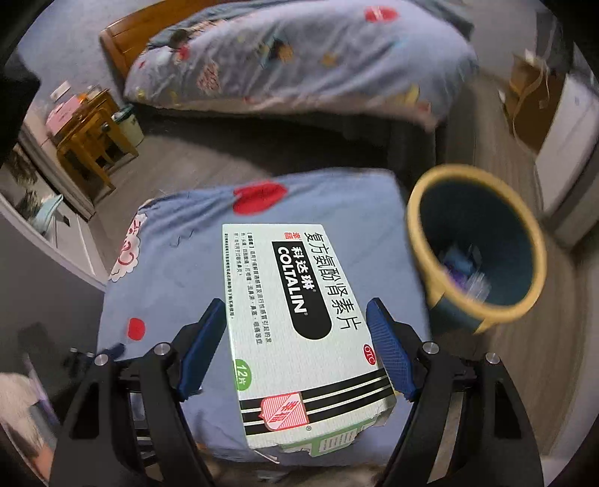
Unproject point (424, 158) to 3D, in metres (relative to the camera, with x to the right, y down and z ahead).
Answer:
(0.306, -0.207, 0.460)

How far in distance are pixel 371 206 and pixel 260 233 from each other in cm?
22.3

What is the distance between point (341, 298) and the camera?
12.7 cm

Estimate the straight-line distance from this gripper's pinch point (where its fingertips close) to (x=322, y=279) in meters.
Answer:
0.023

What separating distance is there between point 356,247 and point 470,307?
16.8 centimetres

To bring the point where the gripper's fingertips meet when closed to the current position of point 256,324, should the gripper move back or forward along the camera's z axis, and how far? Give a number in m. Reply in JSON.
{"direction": "back", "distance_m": 0.025}

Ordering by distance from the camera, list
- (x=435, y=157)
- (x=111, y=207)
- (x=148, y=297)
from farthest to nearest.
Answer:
1. (x=111, y=207)
2. (x=435, y=157)
3. (x=148, y=297)

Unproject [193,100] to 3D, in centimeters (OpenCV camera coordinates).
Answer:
(-44.6, -62.6, 78.4)

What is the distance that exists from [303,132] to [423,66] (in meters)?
0.649

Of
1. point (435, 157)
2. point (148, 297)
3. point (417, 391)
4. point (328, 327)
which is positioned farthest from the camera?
point (435, 157)

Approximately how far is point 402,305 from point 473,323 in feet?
0.311

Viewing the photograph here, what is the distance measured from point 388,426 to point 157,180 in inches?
44.42

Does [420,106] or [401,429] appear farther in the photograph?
[420,106]

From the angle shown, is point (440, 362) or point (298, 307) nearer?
point (440, 362)

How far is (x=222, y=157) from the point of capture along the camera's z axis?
853mm

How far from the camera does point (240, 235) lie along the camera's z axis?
0.147 metres

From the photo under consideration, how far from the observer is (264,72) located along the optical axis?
521mm

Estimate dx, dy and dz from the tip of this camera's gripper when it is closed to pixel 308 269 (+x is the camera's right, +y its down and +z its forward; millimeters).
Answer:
(6, -22, 8)

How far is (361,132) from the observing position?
517mm

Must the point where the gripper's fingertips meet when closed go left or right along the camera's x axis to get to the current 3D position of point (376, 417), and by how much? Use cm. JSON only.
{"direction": "right", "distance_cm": 3.5}

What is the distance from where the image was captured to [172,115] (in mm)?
1126

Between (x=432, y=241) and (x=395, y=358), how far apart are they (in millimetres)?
434

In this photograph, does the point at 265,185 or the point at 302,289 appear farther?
the point at 265,185

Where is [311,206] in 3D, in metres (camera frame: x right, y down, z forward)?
(0.022, -0.058, 0.344)

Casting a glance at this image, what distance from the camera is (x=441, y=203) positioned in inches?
13.70

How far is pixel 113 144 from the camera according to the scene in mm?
1160

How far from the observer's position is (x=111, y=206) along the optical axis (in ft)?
2.886
